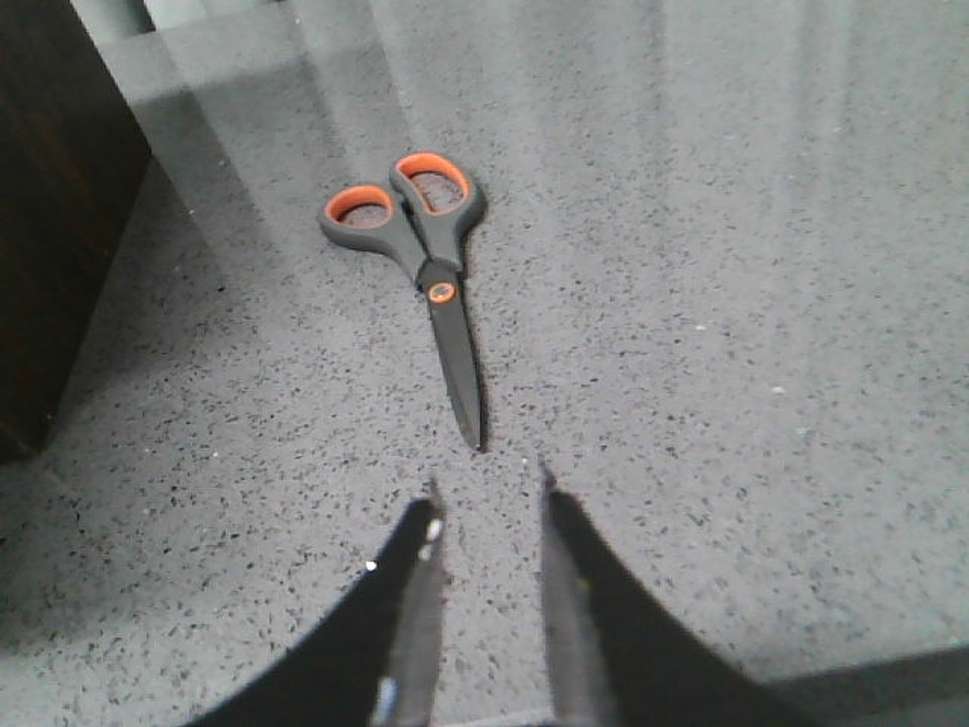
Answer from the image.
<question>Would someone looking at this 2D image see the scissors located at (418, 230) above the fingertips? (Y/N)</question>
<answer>Y.</answer>
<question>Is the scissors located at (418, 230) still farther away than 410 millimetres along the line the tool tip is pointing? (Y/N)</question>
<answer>N.</answer>
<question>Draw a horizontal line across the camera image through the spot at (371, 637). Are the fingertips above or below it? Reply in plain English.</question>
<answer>The fingertips appear above the spot at (371, 637) in the camera image.</answer>
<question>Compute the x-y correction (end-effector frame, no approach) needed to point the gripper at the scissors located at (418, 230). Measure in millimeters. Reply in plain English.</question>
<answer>Shift it 31 millimetres to the left and 0 millimetres up.</answer>
